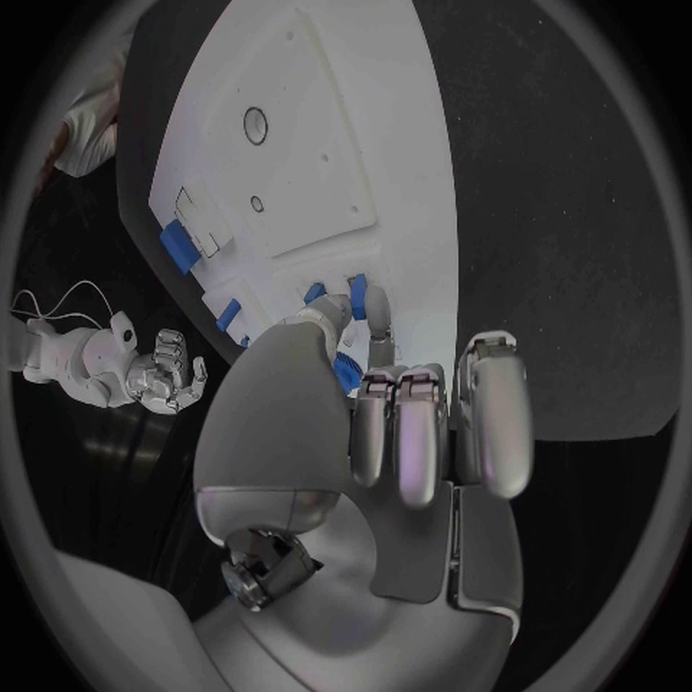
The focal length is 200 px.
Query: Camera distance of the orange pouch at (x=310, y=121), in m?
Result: not visible
Query: Tell me how far into the scene the spot at (x=472, y=201) sits, measured from the camera. (Unit: m)
Result: 0.089 metres
Query: Does the photo show a blue peg? Reply YES or NO.
Result: YES
Query: Say the depth of the spot at (x=192, y=271). (Unit: m)
Result: 0.261 metres
